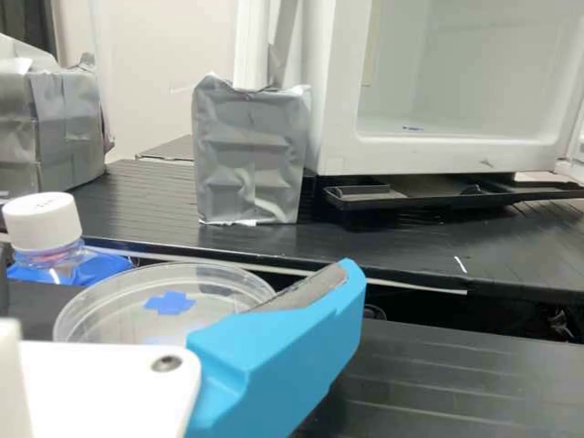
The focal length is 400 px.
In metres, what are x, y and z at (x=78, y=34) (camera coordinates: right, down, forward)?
(-0.531, -0.453, 0.986)

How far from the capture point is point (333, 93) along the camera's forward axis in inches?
13.39

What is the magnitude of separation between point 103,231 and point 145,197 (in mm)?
93

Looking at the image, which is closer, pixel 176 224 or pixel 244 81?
pixel 244 81

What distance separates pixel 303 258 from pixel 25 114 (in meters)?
0.270

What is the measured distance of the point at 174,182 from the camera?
47.0 cm

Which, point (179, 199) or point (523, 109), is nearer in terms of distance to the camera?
point (179, 199)

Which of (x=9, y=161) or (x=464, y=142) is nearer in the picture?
(x=9, y=161)

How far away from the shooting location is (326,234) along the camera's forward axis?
34.0cm

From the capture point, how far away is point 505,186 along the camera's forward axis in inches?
18.53

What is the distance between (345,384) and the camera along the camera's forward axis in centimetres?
17.2

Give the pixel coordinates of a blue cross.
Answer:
(169, 302)

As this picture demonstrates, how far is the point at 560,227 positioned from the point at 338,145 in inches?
9.13

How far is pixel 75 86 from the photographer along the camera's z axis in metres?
0.398

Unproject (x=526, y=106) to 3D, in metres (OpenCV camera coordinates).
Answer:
(0.284, -0.139, 0.495)

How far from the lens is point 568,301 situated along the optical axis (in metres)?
0.266

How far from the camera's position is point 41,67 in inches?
14.29

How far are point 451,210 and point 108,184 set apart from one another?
37.3 centimetres

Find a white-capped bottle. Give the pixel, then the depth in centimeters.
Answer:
[42, 224], 23.7 centimeters
